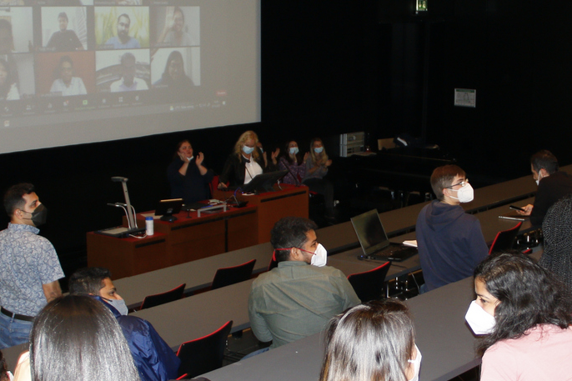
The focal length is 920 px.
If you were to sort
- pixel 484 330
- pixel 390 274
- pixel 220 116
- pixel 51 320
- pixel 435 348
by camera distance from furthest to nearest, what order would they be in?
1. pixel 220 116
2. pixel 390 274
3. pixel 435 348
4. pixel 484 330
5. pixel 51 320

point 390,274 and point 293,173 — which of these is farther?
point 293,173

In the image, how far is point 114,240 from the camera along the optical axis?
7.80m

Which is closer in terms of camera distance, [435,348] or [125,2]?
[435,348]

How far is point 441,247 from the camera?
5186mm

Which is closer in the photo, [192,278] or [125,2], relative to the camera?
[192,278]

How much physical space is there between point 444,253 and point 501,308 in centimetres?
243

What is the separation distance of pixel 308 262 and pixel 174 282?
1.43 m

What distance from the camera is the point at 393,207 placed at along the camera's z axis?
1163 cm

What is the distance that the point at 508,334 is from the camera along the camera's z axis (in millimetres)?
2760

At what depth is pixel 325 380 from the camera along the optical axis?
2.18m

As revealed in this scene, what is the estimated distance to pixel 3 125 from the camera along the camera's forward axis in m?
8.37

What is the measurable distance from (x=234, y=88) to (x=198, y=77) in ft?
1.82

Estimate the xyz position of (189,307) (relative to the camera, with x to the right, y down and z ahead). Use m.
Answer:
(-0.51, 0.62, 4.97)

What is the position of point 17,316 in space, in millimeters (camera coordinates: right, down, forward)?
(-1371, 648, 4890)

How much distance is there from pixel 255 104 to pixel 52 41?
2689mm

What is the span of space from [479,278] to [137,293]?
3.09 metres

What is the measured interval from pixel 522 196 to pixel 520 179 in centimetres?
70

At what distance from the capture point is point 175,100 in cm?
965

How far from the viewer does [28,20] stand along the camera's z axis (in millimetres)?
8273

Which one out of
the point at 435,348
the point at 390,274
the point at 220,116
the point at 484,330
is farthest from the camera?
the point at 220,116

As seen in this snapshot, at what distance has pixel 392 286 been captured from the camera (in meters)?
6.09

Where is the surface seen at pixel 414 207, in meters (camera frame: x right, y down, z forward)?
(1.06, 0.14, 7.48)
